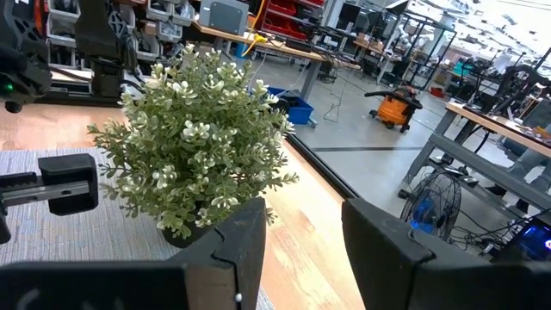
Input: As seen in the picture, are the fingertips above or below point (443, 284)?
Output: above
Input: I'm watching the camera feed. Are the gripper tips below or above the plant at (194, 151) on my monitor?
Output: below
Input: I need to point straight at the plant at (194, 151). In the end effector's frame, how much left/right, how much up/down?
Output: left: 8.0 centimetres; down: 2.3 centimetres
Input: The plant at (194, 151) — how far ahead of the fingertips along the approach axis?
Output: 12.5 centimetres
